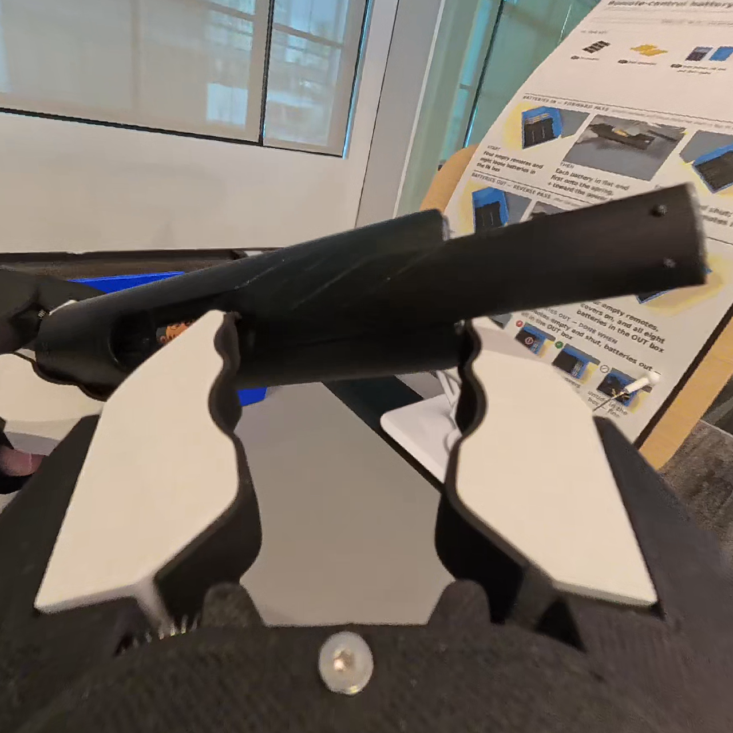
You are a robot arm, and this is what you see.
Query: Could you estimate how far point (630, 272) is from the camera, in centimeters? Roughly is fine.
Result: Close to 10 cm.
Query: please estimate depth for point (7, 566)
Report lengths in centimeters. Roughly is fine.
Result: The camera is 6 cm from point (7, 566).
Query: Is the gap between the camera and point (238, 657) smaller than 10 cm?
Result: Yes.
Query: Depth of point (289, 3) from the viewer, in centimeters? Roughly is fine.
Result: That's 272 cm.
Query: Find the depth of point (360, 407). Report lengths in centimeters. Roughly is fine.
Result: Roughly 62 cm.
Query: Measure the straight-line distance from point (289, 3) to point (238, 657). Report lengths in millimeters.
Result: The distance is about 3559 mm.
